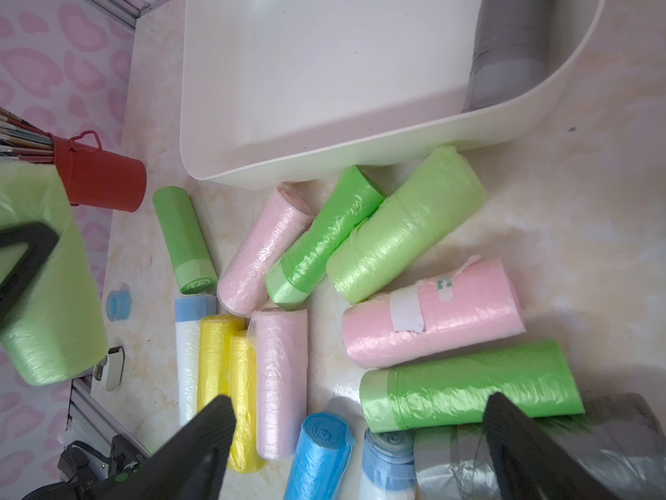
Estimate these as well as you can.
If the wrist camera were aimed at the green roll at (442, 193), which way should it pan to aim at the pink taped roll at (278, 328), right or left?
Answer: left
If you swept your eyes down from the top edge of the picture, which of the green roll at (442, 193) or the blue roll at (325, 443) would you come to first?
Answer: the green roll
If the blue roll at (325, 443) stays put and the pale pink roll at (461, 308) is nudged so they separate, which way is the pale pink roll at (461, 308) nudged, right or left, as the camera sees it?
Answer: right
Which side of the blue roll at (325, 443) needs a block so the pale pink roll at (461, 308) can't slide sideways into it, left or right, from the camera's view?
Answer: right
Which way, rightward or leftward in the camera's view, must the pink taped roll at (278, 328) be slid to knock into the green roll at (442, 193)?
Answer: rightward
